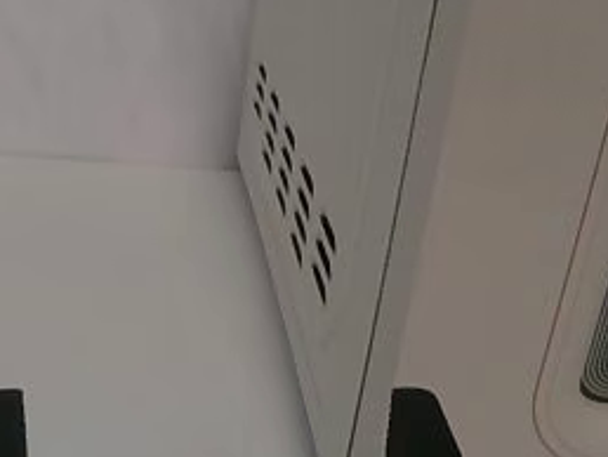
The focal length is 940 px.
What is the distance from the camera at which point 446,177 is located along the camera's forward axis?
212 mm

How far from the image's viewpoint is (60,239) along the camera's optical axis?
17.60 inches

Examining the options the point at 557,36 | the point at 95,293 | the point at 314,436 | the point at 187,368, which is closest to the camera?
the point at 557,36

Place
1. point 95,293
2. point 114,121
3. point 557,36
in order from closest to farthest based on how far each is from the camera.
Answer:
point 557,36, point 95,293, point 114,121

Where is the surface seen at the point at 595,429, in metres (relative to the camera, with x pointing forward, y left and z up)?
(0.261, -0.073, -0.050)

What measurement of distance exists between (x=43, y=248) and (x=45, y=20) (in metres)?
0.137

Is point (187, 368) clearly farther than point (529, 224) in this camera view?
Yes

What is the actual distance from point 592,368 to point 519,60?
91mm

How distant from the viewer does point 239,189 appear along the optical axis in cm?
52.9

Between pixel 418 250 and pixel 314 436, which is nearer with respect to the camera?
pixel 418 250

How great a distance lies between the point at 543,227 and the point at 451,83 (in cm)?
4.4

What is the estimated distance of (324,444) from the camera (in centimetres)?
30.0

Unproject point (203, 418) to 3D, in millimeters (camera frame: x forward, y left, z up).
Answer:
(343, 36, -67)

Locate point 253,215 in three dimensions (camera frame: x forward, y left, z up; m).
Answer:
(0.499, 0.027, 0.007)

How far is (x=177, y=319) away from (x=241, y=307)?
0.030 meters

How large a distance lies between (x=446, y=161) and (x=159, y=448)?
16.7 centimetres

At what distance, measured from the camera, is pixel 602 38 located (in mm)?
203

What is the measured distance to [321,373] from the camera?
1.016 feet

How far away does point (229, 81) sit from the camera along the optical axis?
52.5 centimetres

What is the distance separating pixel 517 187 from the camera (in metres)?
0.217

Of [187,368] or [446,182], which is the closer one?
[446,182]

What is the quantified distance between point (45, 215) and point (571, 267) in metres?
0.302

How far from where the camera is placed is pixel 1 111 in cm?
51.4
